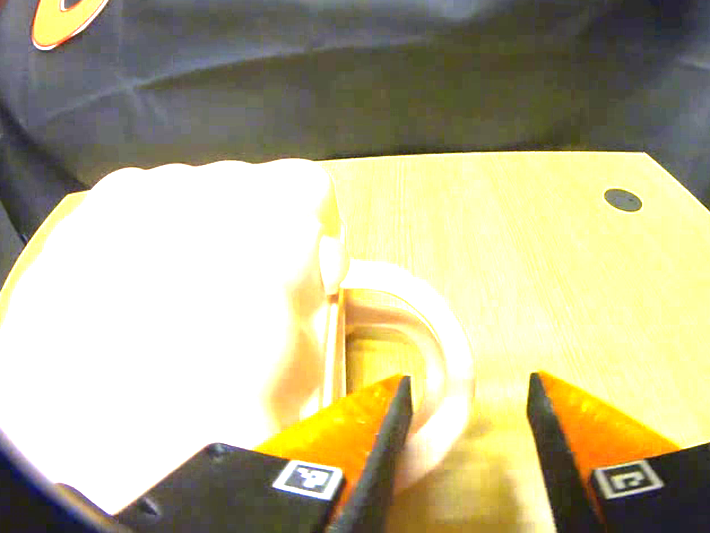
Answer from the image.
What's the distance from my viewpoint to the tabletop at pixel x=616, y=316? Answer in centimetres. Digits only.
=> 22.8
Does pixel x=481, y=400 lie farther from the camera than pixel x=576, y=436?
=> Yes.
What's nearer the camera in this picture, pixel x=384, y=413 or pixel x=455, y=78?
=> pixel x=384, y=413
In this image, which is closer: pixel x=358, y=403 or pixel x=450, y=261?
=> pixel x=358, y=403
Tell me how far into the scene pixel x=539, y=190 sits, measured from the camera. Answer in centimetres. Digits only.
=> 36.2
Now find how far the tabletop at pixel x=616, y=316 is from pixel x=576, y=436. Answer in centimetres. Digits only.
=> 20.5
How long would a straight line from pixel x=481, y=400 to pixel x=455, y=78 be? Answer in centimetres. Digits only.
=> 38.3
